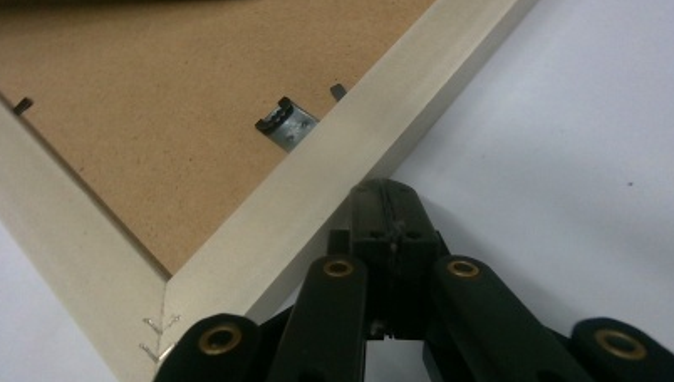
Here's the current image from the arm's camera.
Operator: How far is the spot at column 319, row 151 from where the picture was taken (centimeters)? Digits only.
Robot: 12.1
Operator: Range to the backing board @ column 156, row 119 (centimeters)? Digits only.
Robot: 17.1
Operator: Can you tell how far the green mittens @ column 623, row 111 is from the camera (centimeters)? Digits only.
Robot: Not in the image.
